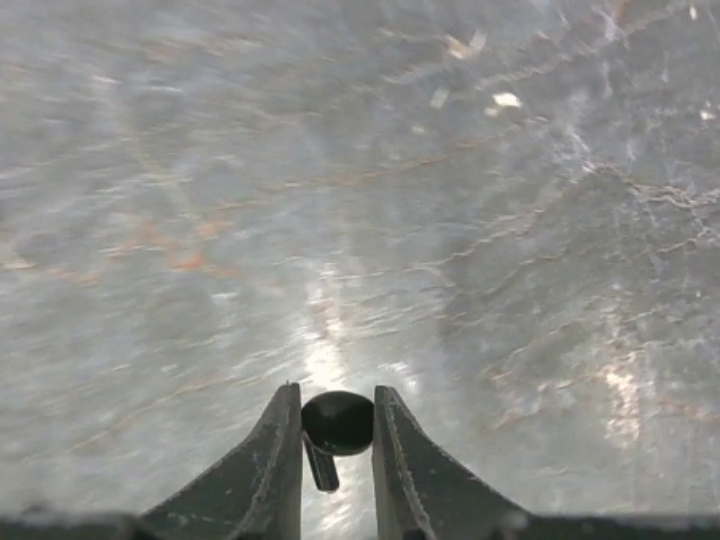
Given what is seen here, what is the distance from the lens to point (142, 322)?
0.258 m

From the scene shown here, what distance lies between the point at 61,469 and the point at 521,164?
234mm

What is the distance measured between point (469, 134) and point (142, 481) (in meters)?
0.196

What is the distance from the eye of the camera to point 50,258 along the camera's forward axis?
0.267 meters

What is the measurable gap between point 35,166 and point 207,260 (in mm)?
89

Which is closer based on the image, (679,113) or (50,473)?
(679,113)

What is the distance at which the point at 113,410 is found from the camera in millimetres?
263

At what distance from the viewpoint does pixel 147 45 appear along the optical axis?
0.253 metres

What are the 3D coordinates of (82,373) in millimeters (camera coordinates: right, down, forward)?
(-121, 45, 266)

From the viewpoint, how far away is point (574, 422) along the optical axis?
22.1cm

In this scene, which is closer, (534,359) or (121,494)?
(534,359)

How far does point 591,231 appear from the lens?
217 mm

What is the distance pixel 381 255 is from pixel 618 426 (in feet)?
0.342

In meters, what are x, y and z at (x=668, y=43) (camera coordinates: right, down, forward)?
(0.101, -0.074, 0.210)

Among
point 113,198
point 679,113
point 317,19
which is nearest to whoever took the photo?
point 679,113

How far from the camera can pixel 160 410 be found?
258 millimetres

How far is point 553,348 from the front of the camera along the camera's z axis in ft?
0.726

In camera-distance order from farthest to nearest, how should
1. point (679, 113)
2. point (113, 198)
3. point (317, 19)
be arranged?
point (113, 198)
point (317, 19)
point (679, 113)

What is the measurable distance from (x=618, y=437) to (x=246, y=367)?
0.142 metres

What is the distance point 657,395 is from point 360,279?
0.369ft

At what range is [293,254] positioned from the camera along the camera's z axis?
0.794ft

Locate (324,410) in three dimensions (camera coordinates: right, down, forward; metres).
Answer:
(-0.009, 0.033, 0.146)

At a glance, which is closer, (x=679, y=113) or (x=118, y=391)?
(x=679, y=113)
